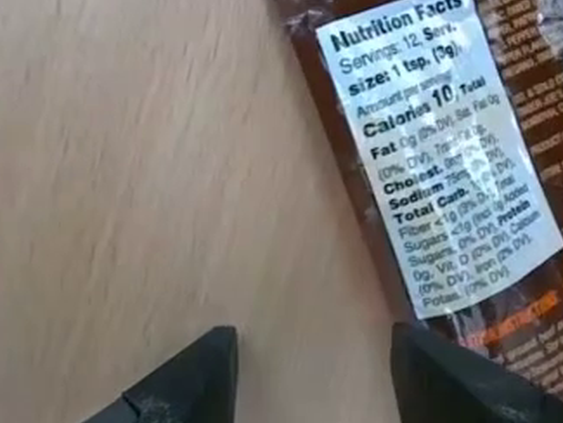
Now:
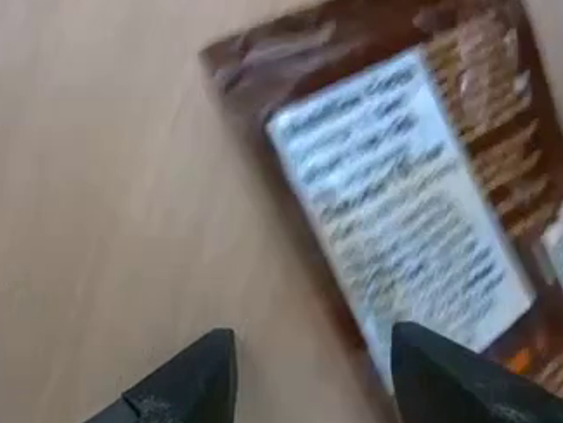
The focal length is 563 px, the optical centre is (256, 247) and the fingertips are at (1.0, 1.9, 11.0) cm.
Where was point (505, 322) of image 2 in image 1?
[539, 258]
